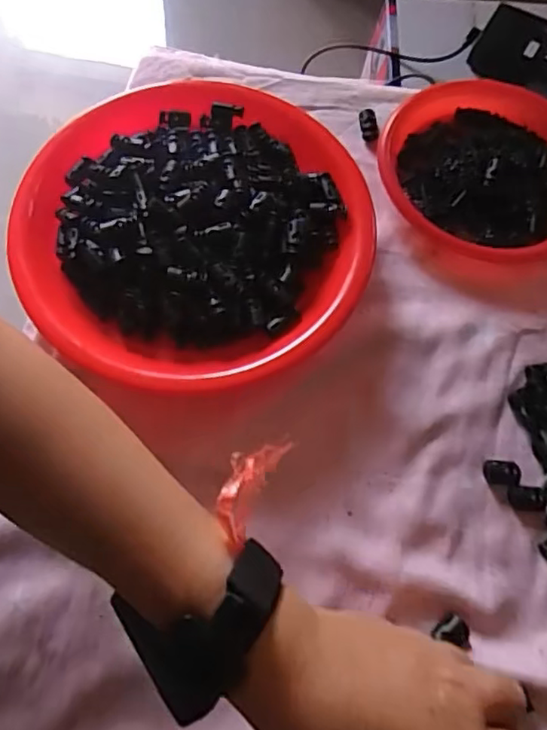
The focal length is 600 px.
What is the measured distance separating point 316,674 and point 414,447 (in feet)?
0.55

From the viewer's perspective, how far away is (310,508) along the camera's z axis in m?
0.41

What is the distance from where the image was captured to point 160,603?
298 millimetres

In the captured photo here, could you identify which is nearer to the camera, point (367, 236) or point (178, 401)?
point (178, 401)

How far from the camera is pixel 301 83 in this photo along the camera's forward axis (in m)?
0.50

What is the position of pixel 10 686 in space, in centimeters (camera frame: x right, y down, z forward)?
(-15.2, 17.6, 37.0)

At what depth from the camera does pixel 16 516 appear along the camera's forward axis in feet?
1.01

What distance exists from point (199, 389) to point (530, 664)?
0.23 metres

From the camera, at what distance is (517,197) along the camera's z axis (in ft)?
1.54

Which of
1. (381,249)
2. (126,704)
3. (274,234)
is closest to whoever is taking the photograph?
(126,704)

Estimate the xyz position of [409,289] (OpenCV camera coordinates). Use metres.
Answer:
(0.099, -0.061, 0.460)

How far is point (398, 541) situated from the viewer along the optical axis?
410 millimetres

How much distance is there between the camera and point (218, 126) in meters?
0.46

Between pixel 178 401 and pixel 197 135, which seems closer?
pixel 178 401

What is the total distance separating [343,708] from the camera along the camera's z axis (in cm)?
30.2

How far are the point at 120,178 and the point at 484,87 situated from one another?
1.021ft

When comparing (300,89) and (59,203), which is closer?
(59,203)

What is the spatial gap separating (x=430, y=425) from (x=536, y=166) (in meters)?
0.23

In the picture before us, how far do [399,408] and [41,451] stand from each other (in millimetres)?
241

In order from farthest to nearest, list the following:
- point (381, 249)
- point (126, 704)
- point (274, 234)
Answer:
point (381, 249)
point (274, 234)
point (126, 704)

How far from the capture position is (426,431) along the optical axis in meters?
0.43

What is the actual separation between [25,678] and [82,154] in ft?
1.13

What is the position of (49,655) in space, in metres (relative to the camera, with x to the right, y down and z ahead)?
(-0.132, 0.162, 0.375)
